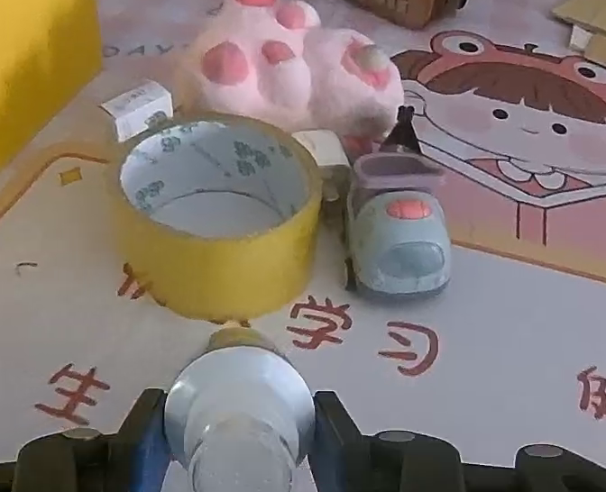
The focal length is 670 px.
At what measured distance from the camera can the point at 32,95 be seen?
1.126 feet

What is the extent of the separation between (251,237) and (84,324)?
8.0 centimetres

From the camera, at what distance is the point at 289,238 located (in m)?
0.25

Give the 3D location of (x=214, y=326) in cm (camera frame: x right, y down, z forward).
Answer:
(-3.5, 3.2, 26.7)

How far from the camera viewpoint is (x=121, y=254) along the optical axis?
0.29 metres

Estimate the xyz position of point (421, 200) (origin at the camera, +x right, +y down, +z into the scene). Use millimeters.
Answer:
(47, -18, 264)

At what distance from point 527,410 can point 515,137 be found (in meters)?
0.18

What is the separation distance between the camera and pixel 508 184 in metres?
0.34

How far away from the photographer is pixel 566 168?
13.80 inches

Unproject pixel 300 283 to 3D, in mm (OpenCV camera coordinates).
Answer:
(-1, 15, 277)

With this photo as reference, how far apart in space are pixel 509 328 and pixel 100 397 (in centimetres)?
16.6

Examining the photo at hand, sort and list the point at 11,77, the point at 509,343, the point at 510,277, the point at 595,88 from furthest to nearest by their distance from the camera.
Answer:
the point at 595,88 → the point at 11,77 → the point at 510,277 → the point at 509,343

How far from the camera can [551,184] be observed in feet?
1.12

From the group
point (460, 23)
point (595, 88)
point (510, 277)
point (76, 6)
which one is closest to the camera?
point (510, 277)

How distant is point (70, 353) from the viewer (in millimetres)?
254

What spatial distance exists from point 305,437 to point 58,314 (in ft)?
0.59

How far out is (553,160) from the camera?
0.35m

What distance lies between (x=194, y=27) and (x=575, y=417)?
353 millimetres

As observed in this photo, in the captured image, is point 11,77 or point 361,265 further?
point 11,77

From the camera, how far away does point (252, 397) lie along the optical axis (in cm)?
11.6

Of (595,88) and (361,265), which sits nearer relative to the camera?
(361,265)

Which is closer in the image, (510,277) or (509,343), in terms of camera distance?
(509,343)

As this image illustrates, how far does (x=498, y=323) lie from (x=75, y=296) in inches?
7.02
